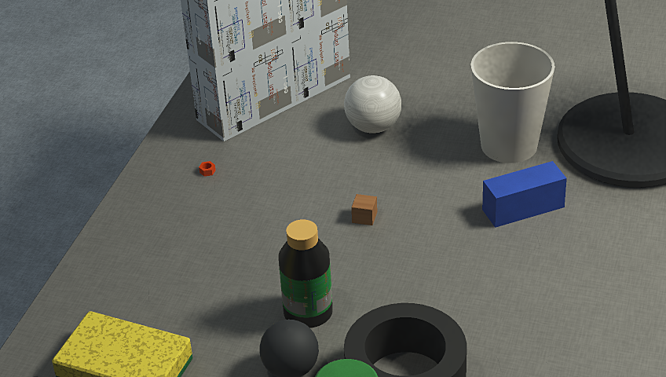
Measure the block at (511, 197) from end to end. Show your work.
True size: about 9.3 cm
Opposite edges: (482, 206), (566, 182)
Apparent size = sqrt((566 - 482)^2 + (206 - 182)^2) = 87 px
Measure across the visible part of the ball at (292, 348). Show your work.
True size: about 5.6 cm
Opposite edges: (259, 348), (318, 348)
Apparent size = 318 - 259 = 59 px
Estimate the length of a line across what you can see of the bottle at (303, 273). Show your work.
True size: about 4.9 cm
Opposite edges: (279, 275), (329, 271)
Apparent size = sqrt((329 - 279)^2 + (275 - 271)^2) = 50 px
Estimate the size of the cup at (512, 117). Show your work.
True size: about 13.6 cm
Opposite edges: (512, 42), (512, 162)
Apparent size = 162 - 42 = 120 px
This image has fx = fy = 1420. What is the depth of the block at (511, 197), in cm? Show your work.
Depth = focal length * true size / apparent size = 1420 * 9.3 / 87 = 151.8 cm
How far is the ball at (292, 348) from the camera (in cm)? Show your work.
Depth = focal length * true size / apparent size = 1420 * 5.6 / 59 = 134.8 cm
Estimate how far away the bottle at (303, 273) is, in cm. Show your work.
Depth = focal length * true size / apparent size = 1420 * 4.9 / 50 = 139.2 cm
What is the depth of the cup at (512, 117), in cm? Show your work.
Depth = focal length * true size / apparent size = 1420 * 13.6 / 120 = 160.9 cm
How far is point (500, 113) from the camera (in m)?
1.557
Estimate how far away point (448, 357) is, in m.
1.317
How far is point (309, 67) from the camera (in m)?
1.695
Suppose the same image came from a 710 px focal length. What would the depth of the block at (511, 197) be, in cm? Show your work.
Depth = focal length * true size / apparent size = 710 * 9.3 / 87 = 75.9 cm
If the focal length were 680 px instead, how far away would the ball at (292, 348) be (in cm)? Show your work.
Depth = focal length * true size / apparent size = 680 * 5.6 / 59 = 64.5 cm
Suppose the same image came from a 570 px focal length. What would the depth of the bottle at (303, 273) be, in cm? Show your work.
Depth = focal length * true size / apparent size = 570 * 4.9 / 50 = 55.9 cm
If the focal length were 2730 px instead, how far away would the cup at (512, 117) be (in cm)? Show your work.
Depth = focal length * true size / apparent size = 2730 * 13.6 / 120 = 309.4 cm
